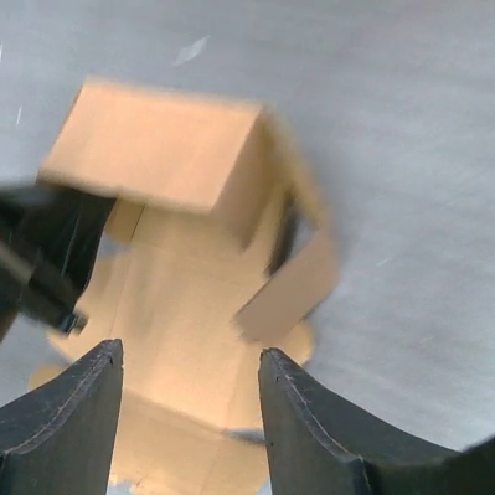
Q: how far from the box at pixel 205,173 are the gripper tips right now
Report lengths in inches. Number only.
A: 4.1
